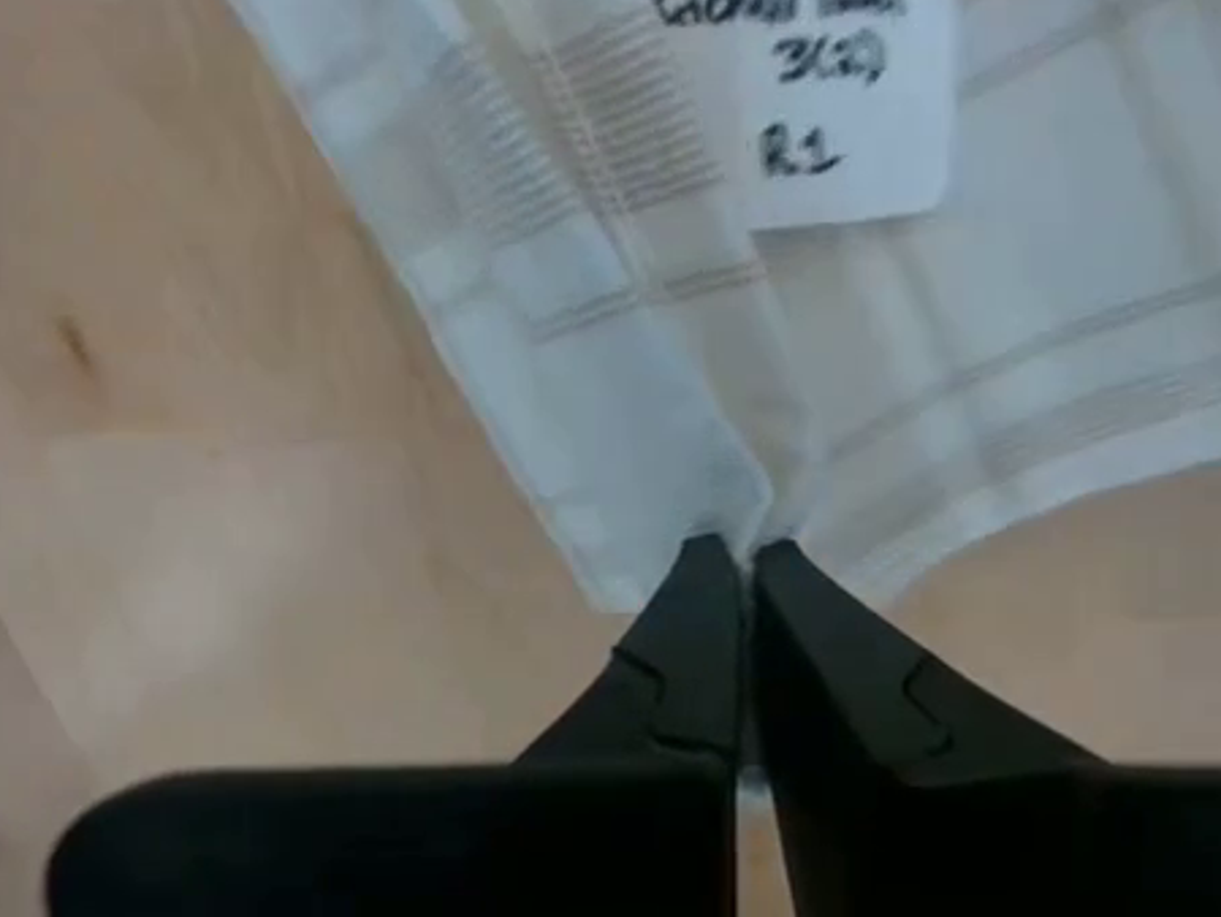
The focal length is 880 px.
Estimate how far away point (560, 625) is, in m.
0.197
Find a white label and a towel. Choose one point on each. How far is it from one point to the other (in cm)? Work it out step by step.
White label: pixel (807, 23), depth ~ 13.4 cm
Towel: pixel (1206, 280), depth ~ 13.7 cm
Gap across the image ~ 7.4 cm
Depth gap = 13.7 - 13.4 = 0.3 cm
Distance = sqrt(gap across the image**2 + depth gap**2) = sqrt(7.4**2 + 0.3**2) = 7.4 cm
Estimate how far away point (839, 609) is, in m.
0.087
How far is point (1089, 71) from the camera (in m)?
0.129
